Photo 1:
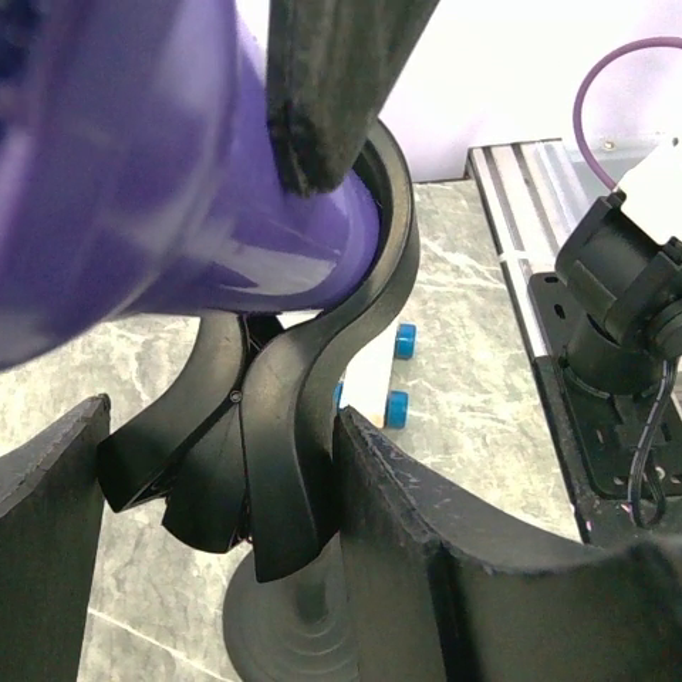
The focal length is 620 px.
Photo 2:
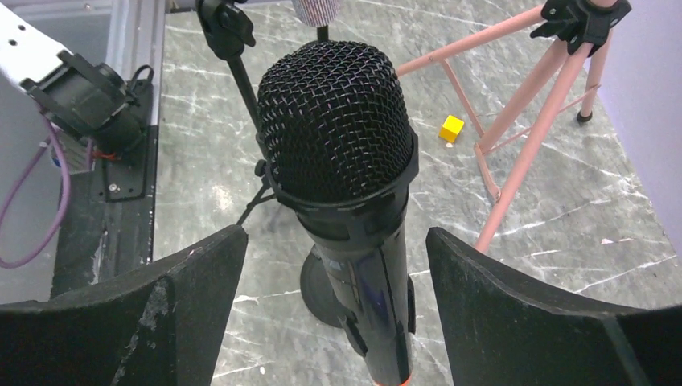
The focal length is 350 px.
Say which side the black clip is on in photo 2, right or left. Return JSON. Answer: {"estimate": "right"}
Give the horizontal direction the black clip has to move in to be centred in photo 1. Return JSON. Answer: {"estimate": "right"}
